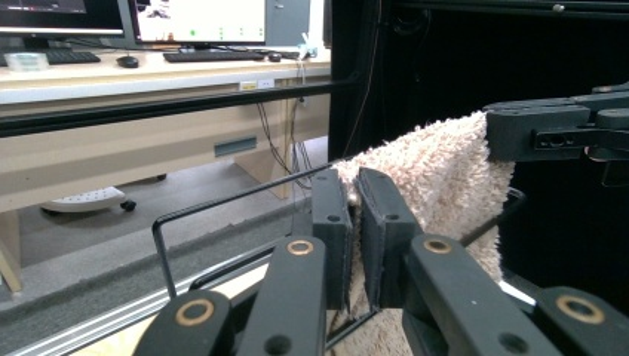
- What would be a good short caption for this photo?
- Robot grippers handling a fluffy cloth
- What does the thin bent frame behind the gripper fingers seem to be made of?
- It seems to be made of thin metal wire or rod with a black finish.
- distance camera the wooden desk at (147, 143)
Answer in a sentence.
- The camera sees the wooden desk at (147, 143) at a depth of 124.9 cm.
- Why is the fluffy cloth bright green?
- It isn't green; it's beige.
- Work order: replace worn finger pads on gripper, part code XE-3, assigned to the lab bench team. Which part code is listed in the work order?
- The part code listed is XE-3.
